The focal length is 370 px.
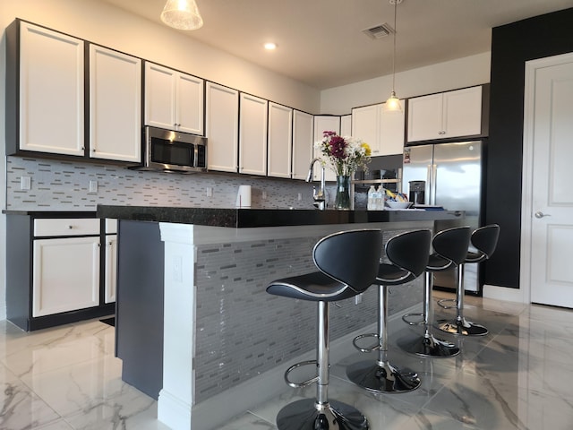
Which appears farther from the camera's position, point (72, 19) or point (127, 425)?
point (72, 19)

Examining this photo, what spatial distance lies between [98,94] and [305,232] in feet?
7.97

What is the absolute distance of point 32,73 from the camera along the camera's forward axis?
2852 millimetres

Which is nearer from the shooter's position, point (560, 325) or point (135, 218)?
point (135, 218)

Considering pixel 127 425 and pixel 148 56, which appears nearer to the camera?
pixel 127 425

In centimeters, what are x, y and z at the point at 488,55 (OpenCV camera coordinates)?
(250, -197, 453)

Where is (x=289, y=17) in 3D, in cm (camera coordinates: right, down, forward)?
(3, -202, 375)

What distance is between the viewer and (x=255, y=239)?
1.75 meters

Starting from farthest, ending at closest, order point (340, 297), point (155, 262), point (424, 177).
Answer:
point (424, 177)
point (155, 262)
point (340, 297)

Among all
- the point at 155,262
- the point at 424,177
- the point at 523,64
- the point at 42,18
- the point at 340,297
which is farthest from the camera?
the point at 424,177

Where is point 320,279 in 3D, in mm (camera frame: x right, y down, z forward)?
(152, 290, 1655)

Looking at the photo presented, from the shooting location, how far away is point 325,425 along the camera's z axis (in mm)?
1507

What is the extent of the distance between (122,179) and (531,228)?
4.24 m

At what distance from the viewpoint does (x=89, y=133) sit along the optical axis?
3160 mm

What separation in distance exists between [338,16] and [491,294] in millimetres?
3366

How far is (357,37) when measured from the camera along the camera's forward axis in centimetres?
415

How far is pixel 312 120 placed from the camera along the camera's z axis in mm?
5598

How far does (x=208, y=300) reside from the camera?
5.16 feet

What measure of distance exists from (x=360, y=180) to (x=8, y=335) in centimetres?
426

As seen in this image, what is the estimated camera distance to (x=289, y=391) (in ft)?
6.25

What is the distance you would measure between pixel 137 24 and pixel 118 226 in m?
2.71

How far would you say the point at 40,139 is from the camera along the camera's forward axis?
2.89m

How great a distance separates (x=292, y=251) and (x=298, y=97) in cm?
429
